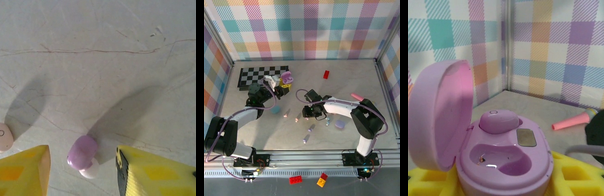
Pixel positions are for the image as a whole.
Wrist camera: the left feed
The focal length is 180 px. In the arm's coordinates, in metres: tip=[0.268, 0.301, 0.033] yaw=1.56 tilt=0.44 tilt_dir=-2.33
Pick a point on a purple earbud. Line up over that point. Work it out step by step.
Purple earbud: pixel (83, 152)
Where the gripper would land: (92, 139)
Error right in the picture ≈ -0.005 m
Error up in the picture ≈ -0.007 m
Picture right, in the arm's axes = (cos(yaw), sin(yaw)) = (cos(1.56), sin(1.56)) = (0.011, 1.000)
Picture up, in the arm's axes = (-sin(yaw), cos(yaw)) = (-1.000, 0.011)
Move = error right × picture right + error up × picture up = -0.005 × (0.011, 1.000) + (-0.007) × (-1.000, 0.011) = (0.007, -0.005) m
Goal = tip + move = (0.268, 0.301) + (0.007, -0.005) = (0.275, 0.296) m
Distance to move = √(0.007² + (-0.005)²) = 0.009 m
Lined up before the move (within 0.02 m)? 0.009 < 0.02, so yes
